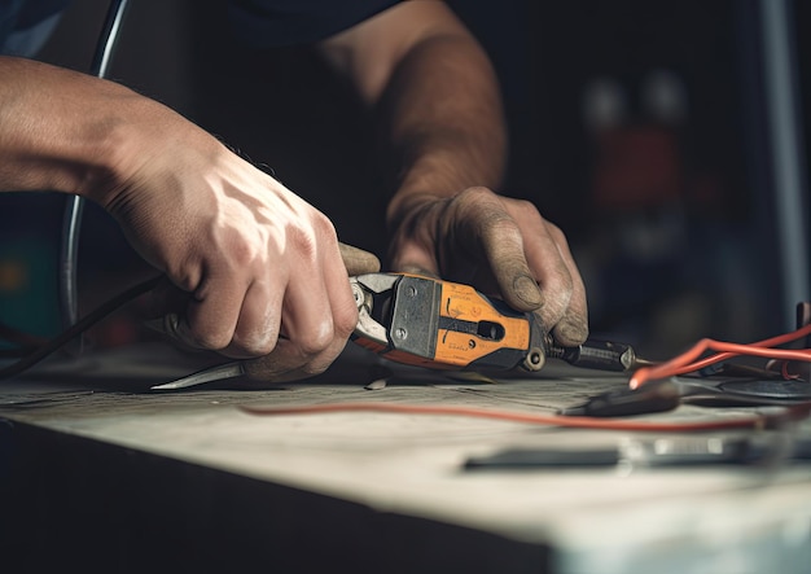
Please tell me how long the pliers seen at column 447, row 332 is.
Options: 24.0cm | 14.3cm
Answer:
24.0cm
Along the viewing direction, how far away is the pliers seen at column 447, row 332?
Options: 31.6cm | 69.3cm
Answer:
69.3cm
